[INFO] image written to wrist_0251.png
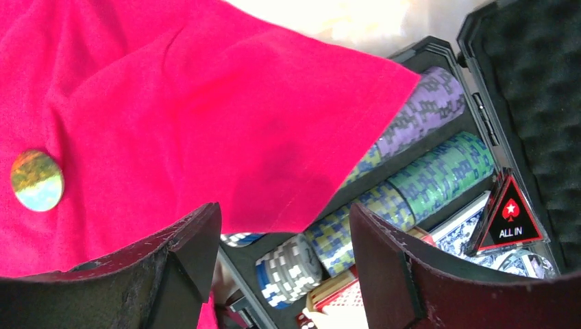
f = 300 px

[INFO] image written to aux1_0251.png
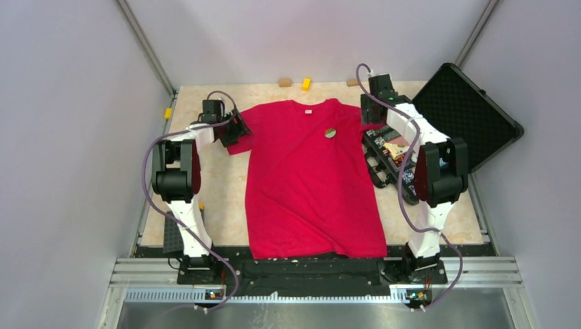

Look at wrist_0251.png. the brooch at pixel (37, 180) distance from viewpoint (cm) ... 20.7
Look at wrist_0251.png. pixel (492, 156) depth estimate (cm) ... 20.0
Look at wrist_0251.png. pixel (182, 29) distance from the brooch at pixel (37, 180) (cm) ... 14.8
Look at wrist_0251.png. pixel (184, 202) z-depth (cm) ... 18.7
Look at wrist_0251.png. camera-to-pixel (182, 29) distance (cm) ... 20.8
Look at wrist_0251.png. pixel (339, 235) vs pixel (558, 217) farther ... pixel (558, 217)
